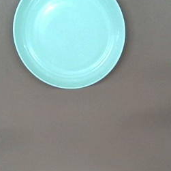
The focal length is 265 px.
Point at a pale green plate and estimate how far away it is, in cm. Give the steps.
Location: (69, 30)
Opposite edges: (13, 31), (125, 31)
Apparent size = 125 - 13 = 112 px
Physical size ≈ 19.9 cm
Distance from the camera = focal length × physical size / apparent size = 265 × 19.9 / 112 = 47.1 cm
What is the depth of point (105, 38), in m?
0.487
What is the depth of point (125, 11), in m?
0.475
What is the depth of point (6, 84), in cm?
52.5
